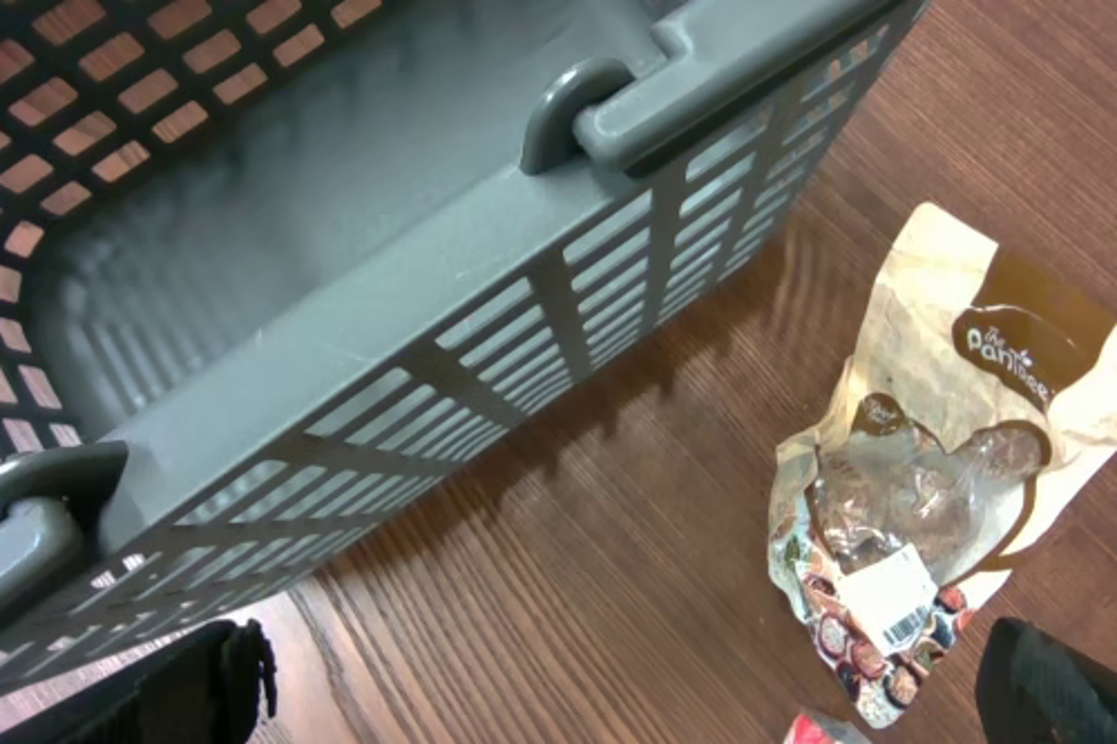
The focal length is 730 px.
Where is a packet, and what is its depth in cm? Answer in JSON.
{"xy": [1001, 387], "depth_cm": 33.2}
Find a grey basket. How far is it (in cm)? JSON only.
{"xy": [380, 211], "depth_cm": 37.9}
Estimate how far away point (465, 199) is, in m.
0.110
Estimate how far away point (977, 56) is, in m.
0.411
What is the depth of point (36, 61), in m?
0.309
